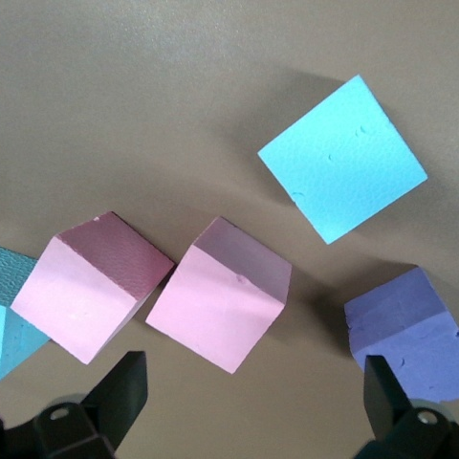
[request] Give me the width of the pink block at <219, 306>, please.
[reply] 6.1 cm
[request] Which sits further from the lens, the light blue block at <343, 158> or the purple block at <415, 335>?
[reply] The purple block
[request] Give the depth of the pink block at <219, 306> relative to the camera.
[reply] 21.0 cm
